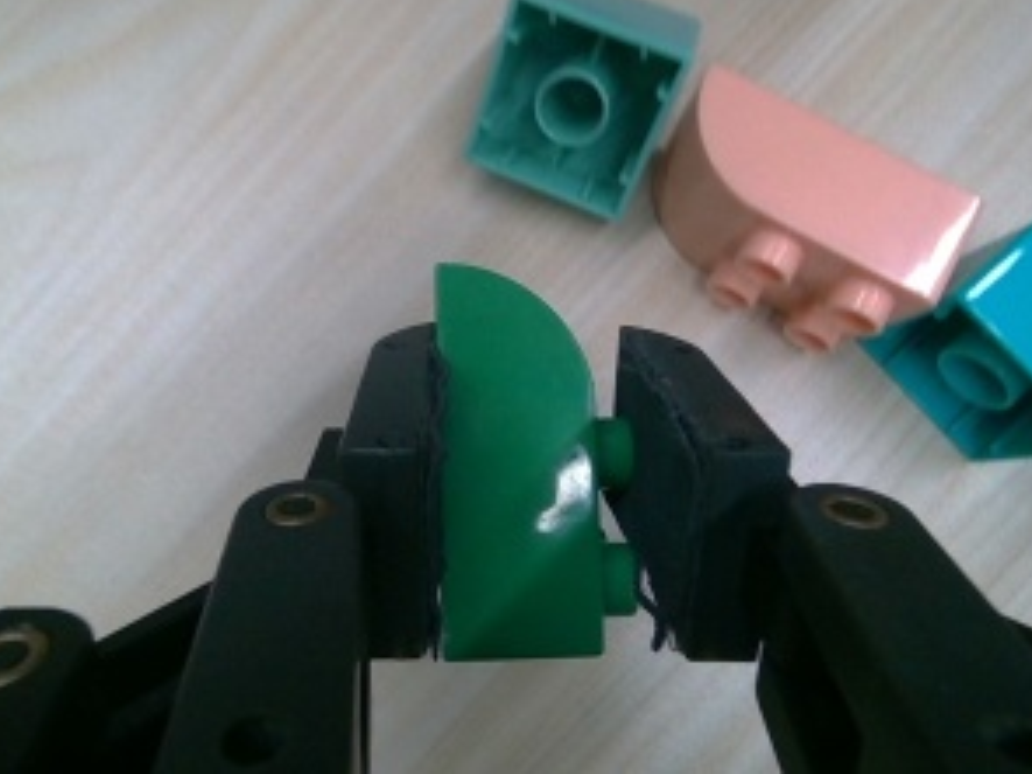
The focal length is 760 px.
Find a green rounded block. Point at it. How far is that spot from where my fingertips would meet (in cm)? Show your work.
Where the fingertips would meet: at (533, 404), depth ≈ 11.4 cm
Green rounded block: at (536, 576), depth ≈ 8.8 cm
Forward = object depth - fingertip depth = 8.8 - 11.4 = -2.6 cm
Right of the fingertips ≈ -0.2 cm
Down from the fingertips ≈ 1.8 cm
Distance = sqrt(forward^2 + right^2 + down^2) = sqrt((-2.6)^2 + (-0.2)^2 + 1.8^2) = 3.2 cm
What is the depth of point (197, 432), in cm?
14.4
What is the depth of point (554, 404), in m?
0.095
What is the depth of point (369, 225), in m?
0.150
